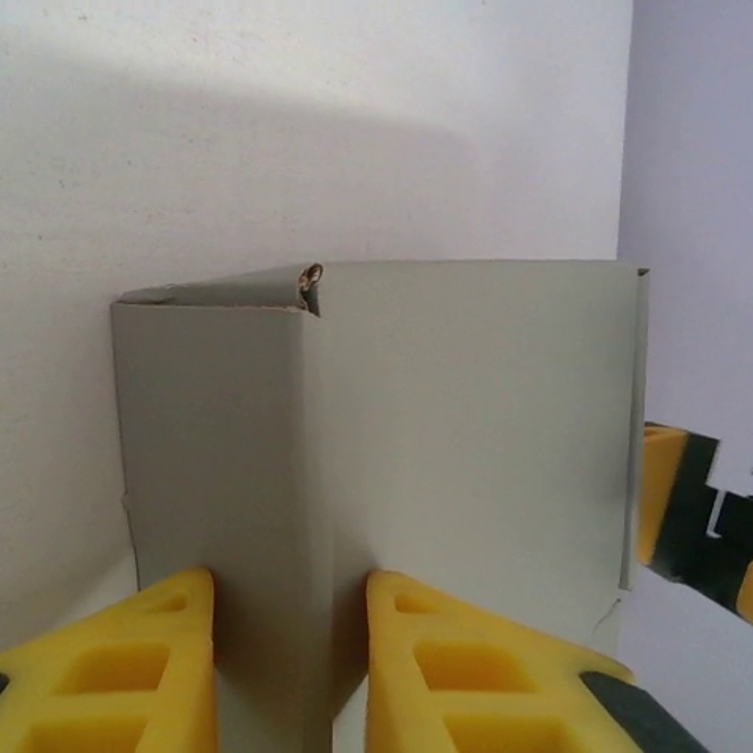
The left-right offset of the box located at [482, 454] with respect to the end effector is 3.2 centimetres to the right.
The fingertips would draw even with the box located at [482, 454] after a forward move of 2.2 centimetres.
In this camera frame, the fingers aim at the box located at [482, 454] once they move up.
